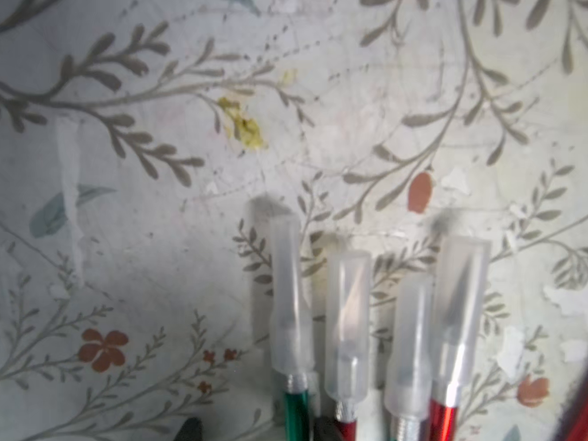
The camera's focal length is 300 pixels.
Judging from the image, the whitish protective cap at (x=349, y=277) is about 4.4 cm long.
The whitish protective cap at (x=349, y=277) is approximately 1.3 cm in width.
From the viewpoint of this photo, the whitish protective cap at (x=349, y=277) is 8.6 cm away.
